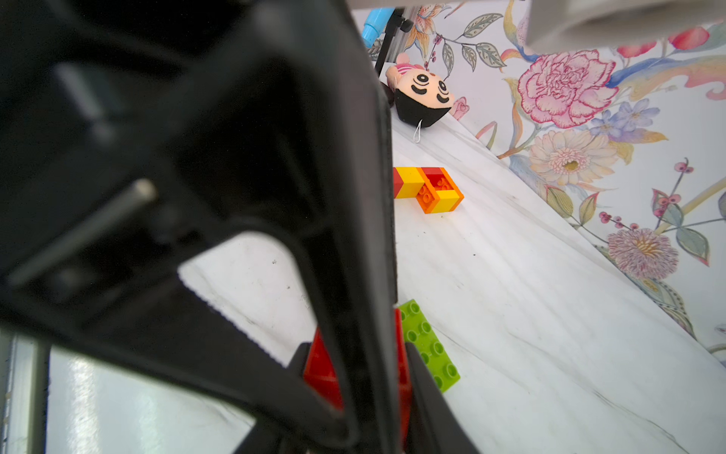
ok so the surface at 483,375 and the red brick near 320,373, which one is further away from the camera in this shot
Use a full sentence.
Of the surface at 483,375 and the red brick near 320,373, the more distant from the viewpoint is the surface at 483,375.

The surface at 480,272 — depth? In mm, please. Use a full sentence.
The estimated depth of the surface at 480,272 from the camera is 349 mm.

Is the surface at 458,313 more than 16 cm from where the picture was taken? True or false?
True.

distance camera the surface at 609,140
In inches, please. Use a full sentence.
The z-distance from the camera to the surface at 609,140 is 18 in.

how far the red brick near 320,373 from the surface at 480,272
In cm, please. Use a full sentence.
Going straight from the red brick near 320,373 to the surface at 480,272 covers 32 cm.

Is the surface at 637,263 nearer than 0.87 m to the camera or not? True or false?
True.

